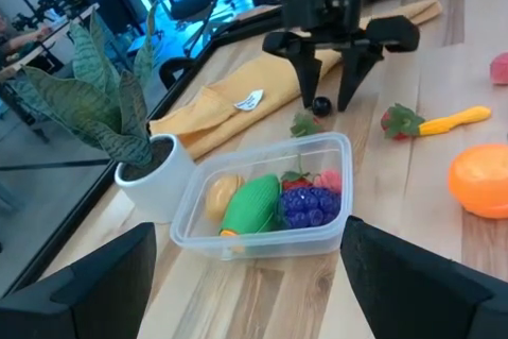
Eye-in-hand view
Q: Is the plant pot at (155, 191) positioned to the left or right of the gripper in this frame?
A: Left
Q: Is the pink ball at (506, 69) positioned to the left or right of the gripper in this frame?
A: Right
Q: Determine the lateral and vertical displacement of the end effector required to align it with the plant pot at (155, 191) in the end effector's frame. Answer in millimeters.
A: 82 mm left, 102 mm down
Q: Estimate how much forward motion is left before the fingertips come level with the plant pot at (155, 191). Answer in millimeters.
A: About 282 mm
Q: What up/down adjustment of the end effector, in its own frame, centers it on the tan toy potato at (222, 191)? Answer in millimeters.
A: 88 mm down
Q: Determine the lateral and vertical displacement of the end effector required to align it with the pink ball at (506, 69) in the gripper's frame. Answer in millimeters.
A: 276 mm right, 40 mm up
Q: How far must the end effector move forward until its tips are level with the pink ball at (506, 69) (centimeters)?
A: About 25.4 cm
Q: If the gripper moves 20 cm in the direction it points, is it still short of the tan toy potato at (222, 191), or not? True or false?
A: True
